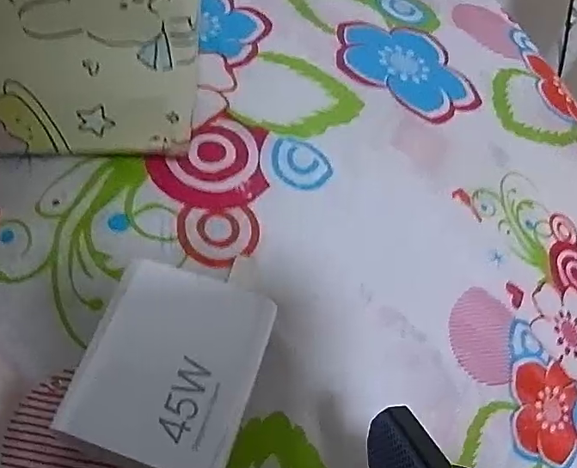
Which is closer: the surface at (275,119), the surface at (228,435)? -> The surface at (228,435)
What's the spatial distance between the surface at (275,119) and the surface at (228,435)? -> Roughly 0.144 m
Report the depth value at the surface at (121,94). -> Roughly 0.170 m
